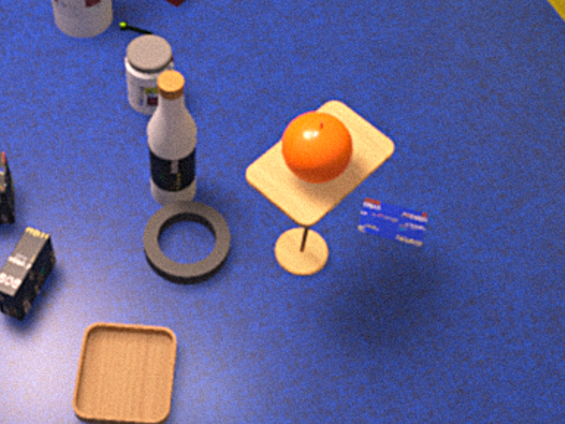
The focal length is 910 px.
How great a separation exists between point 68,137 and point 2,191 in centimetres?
17.2

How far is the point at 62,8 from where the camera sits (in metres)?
1.308

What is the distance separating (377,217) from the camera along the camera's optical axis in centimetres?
123.4

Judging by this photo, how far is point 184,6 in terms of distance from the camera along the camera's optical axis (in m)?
1.406

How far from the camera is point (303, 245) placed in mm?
1172

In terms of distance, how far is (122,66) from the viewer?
1333 mm

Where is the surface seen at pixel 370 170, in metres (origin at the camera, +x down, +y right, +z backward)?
(-0.046, 0.096, -1.010)

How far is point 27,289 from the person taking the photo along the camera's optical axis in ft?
3.571

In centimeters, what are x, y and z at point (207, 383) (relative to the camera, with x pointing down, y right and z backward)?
(20.4, -9.0, -109.3)

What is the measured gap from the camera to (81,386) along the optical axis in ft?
3.522

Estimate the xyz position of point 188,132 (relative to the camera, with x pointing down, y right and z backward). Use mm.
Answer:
(-96, -114, -1096)

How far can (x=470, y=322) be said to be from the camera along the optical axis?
1166 millimetres

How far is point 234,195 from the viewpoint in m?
1.233
